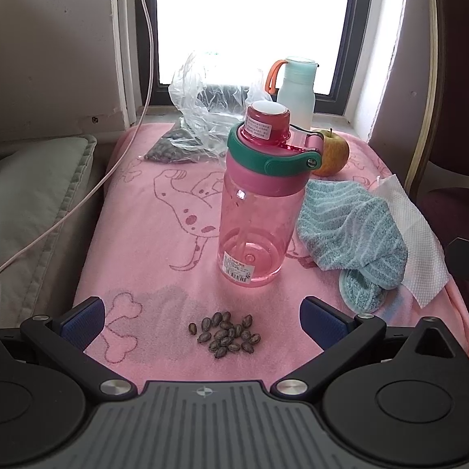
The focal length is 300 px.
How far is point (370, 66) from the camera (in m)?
0.51
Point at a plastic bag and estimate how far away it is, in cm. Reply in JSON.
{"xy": [212, 107], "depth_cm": 42.4}
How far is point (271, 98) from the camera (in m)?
0.45
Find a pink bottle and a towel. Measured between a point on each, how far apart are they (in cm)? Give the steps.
Pink bottle: at (272, 157), depth ≈ 19.9 cm
Towel: at (346, 228), depth ≈ 30.6 cm
Difference in the image plane ≈ 12.0 cm
Depth difference = 30.6 − 19.9 = 10.7 cm
Distance = √(difference in the image plane² + depth difference²) = √(12.0² + 10.7²) = 16.1 cm
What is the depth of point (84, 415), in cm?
4.9
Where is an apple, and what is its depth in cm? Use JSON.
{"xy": [335, 146], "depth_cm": 42.2}
